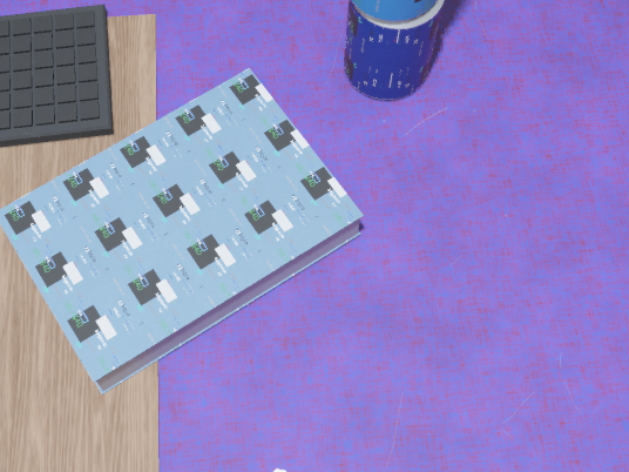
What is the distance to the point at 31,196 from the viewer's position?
2.480 feet

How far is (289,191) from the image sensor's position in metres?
0.762

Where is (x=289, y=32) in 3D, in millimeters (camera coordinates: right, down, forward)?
(-23, -183, 870)

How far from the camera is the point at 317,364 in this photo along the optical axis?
746 mm

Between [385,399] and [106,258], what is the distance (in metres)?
0.238

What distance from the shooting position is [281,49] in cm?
86.2

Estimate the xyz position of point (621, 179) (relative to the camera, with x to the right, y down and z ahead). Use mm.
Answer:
(252, -47, 815)

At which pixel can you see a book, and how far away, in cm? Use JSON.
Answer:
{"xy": [177, 228], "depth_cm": 74.7}

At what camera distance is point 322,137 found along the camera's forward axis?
82.6 centimetres

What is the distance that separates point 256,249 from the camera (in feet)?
2.433

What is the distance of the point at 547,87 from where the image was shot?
2.789 feet

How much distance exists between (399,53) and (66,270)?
1.025ft

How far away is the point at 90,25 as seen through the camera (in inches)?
33.31
